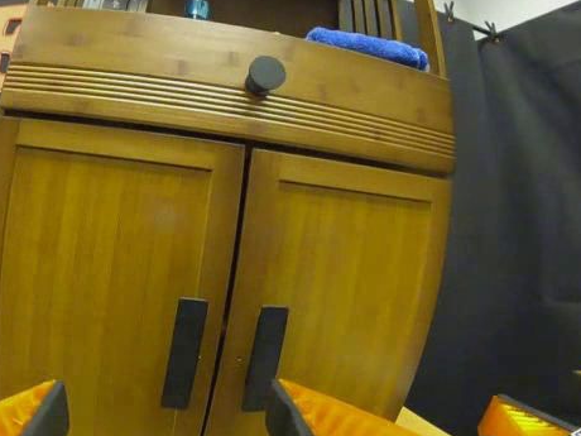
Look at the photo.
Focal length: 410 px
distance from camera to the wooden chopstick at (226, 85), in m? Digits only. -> Not in view
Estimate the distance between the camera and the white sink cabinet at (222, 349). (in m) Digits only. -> Not in the image
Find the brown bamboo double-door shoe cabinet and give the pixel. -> (124, 284)
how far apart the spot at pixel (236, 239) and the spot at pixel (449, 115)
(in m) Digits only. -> 0.342
